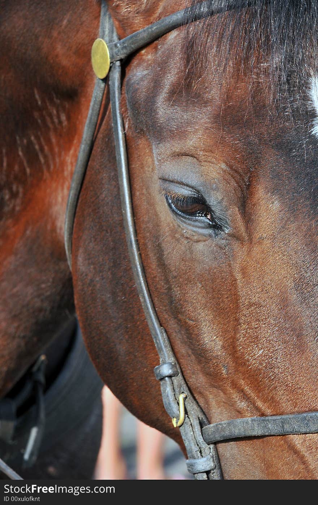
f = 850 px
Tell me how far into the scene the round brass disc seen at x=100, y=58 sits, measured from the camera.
It's 30.1 in away.
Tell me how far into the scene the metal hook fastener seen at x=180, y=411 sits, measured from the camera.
It's 28.3 in away.
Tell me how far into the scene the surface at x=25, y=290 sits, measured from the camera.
It's 35.1 in away.
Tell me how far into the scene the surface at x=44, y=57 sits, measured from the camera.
It's 32.4 in away.
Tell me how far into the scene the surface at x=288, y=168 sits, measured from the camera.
It's 26.1 in away.
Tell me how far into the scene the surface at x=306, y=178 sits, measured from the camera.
It's 26.1 in away.
